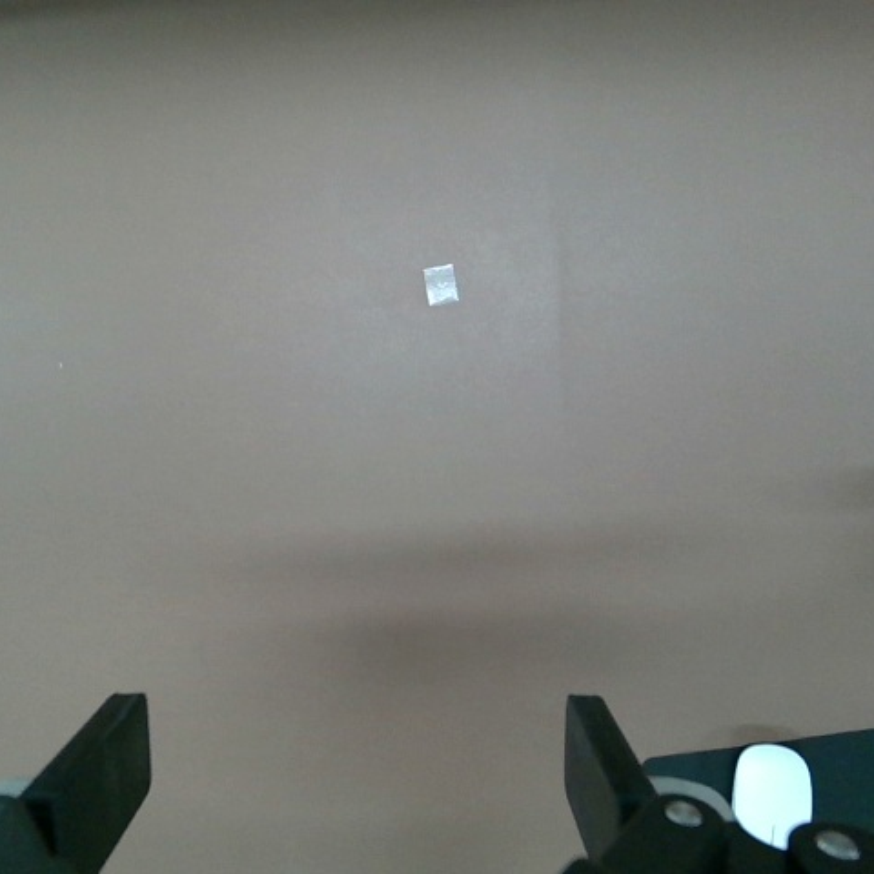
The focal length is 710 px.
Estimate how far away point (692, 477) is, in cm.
55.2
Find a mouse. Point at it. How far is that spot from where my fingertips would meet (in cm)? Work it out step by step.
Where the fingertips would meet: pixel (358, 711), depth ≈ 16.4 cm
Mouse: pixel (771, 782), depth ≈ 55.0 cm
Ahead = object depth − fingertip depth = 55.0 − 16.4 = 38.6 cm
Right of the fingertips ≈ 30.0 cm
Down from the fingertips ≈ 20.3 cm
Straight-line distance = √(ahead² + right² + down²) = √(38.6² + 30.0² + 20.3²) = 52.9 cm
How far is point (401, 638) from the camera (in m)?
0.583
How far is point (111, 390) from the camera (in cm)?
59.1
